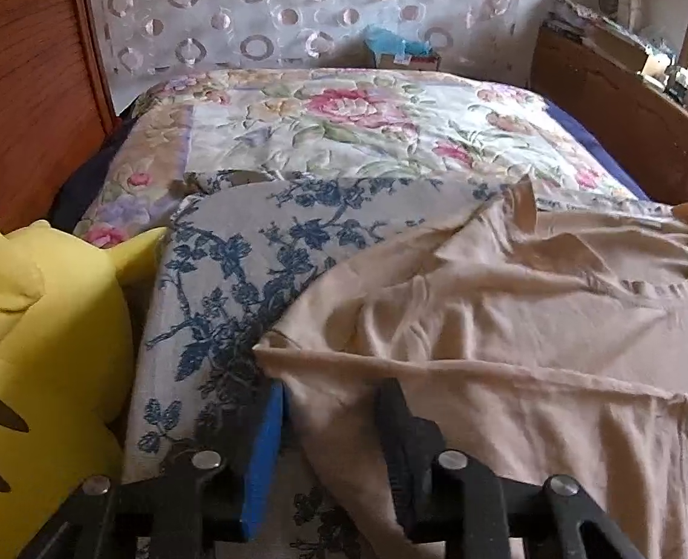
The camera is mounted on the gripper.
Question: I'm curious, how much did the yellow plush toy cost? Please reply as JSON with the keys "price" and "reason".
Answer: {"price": null, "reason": "The photo can't show what the toy cost."}

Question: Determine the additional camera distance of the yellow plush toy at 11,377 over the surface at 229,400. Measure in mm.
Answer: The gap is 82 mm.

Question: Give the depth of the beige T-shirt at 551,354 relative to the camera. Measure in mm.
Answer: That's 138 mm.

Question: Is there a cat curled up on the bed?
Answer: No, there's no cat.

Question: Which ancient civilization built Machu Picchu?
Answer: The Inca

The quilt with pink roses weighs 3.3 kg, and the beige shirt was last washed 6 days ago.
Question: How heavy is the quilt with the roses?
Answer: 3.3 kg

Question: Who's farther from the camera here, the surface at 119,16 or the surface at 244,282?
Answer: The surface at 119,16.

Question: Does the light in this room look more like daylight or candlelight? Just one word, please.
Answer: Daylight

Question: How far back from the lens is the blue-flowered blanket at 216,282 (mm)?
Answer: Its depth is about 160 mm.

